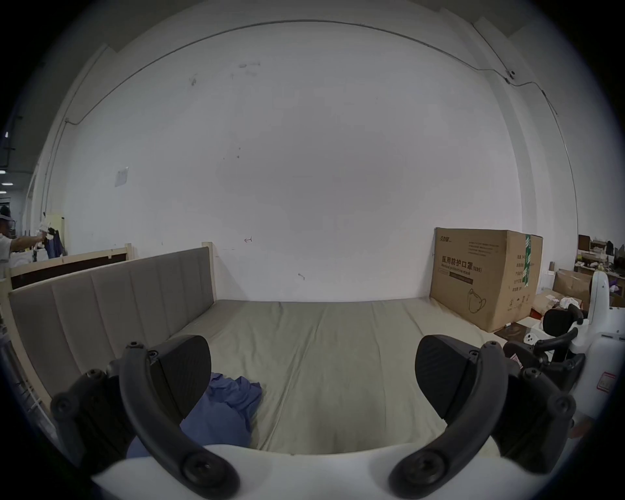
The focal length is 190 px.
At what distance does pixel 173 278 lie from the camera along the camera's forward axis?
68.0cm

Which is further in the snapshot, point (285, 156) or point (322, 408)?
point (285, 156)

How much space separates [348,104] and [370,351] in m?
1.43

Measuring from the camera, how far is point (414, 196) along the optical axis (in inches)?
42.43

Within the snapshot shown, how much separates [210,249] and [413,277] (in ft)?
4.46

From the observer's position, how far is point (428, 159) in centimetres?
104.0

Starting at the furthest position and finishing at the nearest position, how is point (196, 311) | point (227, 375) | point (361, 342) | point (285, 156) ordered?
point (285, 156) > point (196, 311) > point (361, 342) > point (227, 375)

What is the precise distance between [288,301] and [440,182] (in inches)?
52.77

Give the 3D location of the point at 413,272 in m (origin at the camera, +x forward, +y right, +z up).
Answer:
(1.140, 0.686, -0.146)

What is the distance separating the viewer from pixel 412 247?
112.0 cm

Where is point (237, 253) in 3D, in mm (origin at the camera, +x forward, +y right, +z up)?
(1105, -472, -16)

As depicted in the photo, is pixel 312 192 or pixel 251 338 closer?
pixel 251 338

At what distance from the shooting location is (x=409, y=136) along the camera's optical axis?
1.02m

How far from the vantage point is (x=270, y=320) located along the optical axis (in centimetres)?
86.2

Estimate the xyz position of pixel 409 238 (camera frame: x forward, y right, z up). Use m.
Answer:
(1.112, 0.636, 0.084)

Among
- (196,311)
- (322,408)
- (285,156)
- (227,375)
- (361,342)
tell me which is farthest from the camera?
(285,156)

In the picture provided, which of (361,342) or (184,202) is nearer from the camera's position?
(361,342)

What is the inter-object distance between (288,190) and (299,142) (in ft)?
1.07

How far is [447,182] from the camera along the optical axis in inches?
41.74

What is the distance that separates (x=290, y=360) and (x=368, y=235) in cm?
82.8

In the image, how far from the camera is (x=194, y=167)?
1.03 m

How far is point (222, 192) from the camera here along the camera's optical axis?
3.481 feet

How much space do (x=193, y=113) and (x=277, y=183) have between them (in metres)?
0.98
